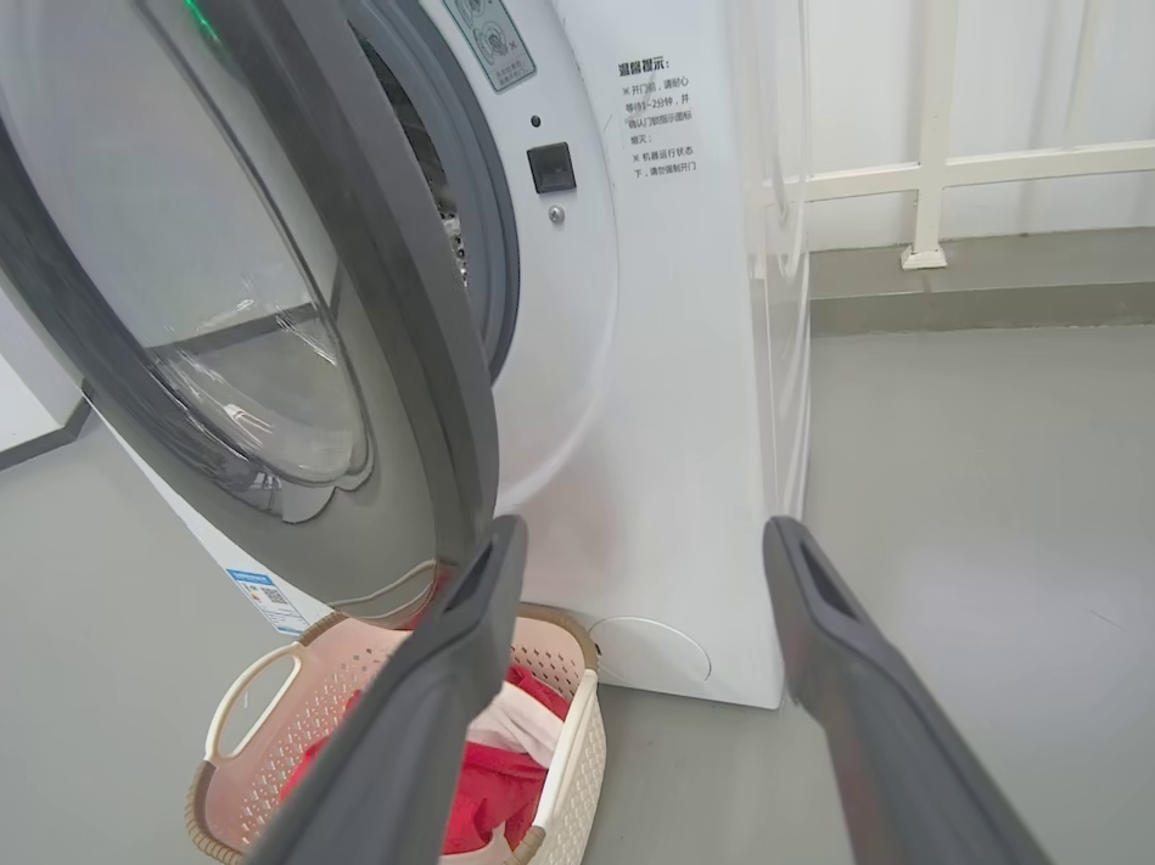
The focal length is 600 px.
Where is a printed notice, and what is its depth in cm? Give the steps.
Position in the image: (656, 93)
Opposite edges: (625, 121), (694, 113)
Size in pixels = √((694 − 625)² + (121 − 113)²) = 69 px
Actual size ≈ 3.1 cm
Depth = focal length × actual size ÷ size in pixels = 600 × 3.1 ÷ 69 = 27.0 cm
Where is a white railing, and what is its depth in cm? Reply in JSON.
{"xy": [937, 168], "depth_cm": 103.2}
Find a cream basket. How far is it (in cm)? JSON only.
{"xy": [337, 655], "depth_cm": 57.3}
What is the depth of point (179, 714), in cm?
69.7
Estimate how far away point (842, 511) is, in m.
0.76
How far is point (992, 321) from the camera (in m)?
1.04
